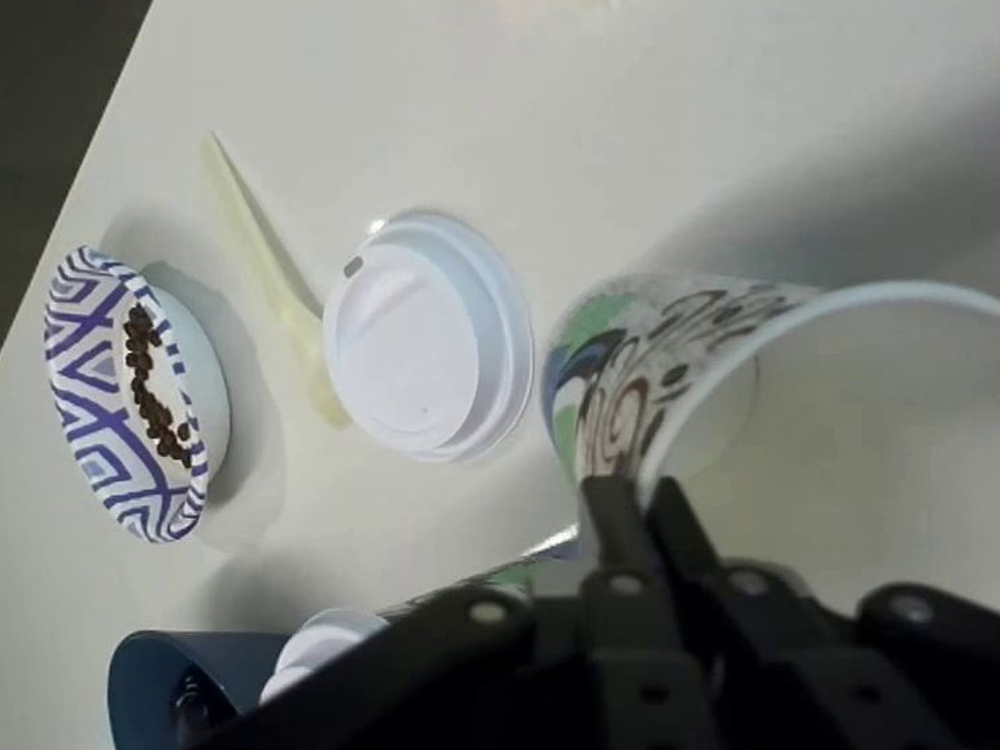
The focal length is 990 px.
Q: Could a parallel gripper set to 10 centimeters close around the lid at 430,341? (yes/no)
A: Yes
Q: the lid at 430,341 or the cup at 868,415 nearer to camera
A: The cup
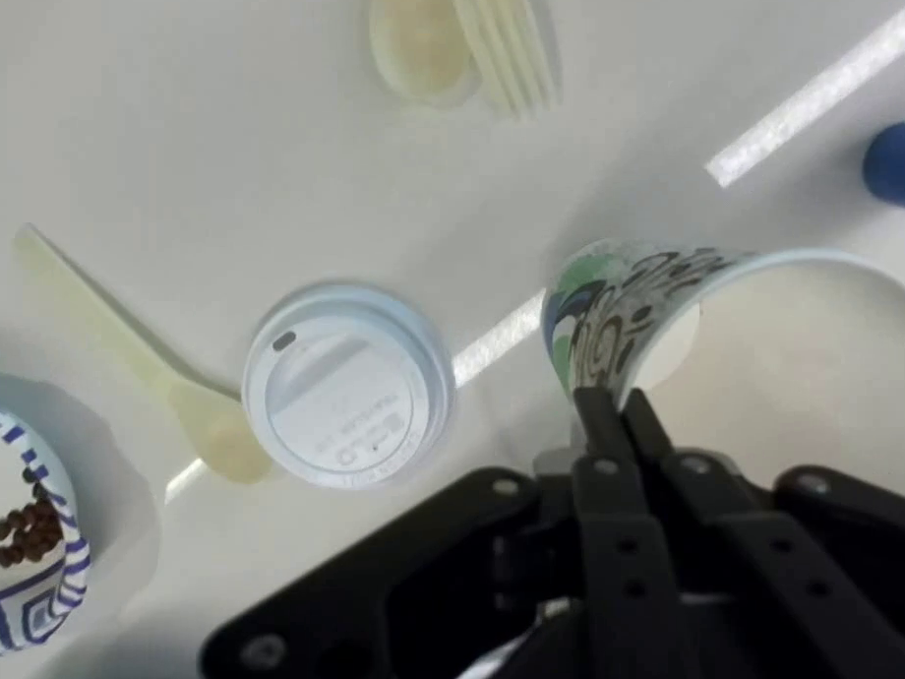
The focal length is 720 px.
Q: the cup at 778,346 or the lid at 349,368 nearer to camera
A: The cup
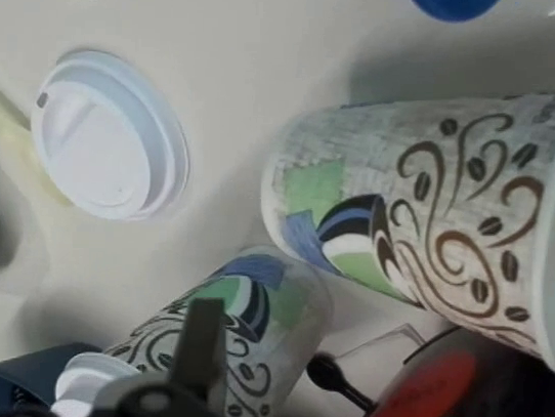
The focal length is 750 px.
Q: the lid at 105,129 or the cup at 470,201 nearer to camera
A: The cup
